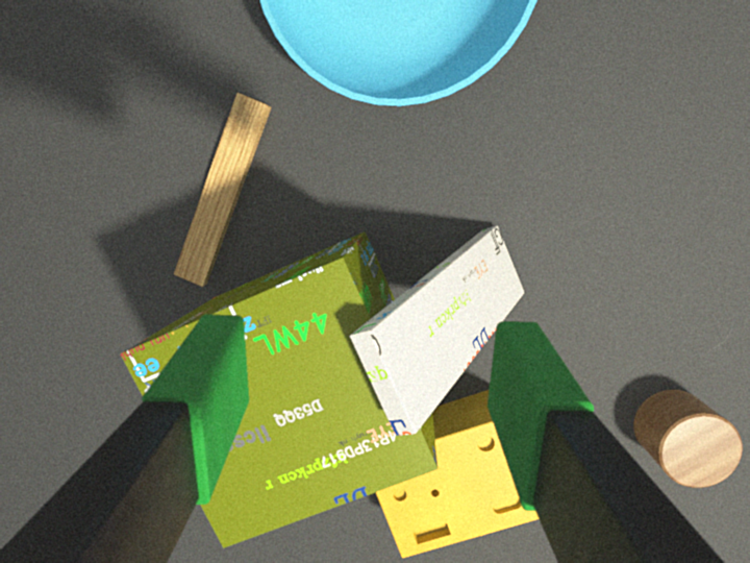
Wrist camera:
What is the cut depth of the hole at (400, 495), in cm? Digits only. 0.3
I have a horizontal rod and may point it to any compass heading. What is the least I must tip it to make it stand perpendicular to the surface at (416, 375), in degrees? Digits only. 30
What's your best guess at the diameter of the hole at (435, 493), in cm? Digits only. 0.5
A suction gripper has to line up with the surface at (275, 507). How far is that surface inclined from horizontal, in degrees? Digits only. 0
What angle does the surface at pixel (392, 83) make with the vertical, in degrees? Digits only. 40
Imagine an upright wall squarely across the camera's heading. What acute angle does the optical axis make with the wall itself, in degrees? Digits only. 11
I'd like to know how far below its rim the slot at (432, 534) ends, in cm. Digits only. 0.6
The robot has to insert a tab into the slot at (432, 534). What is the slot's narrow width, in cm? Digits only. 0.8
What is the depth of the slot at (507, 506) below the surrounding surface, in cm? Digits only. 0.4
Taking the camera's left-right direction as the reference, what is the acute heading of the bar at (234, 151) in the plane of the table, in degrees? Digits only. 67
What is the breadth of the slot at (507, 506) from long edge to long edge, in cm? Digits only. 0.7
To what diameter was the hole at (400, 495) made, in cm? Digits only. 0.8
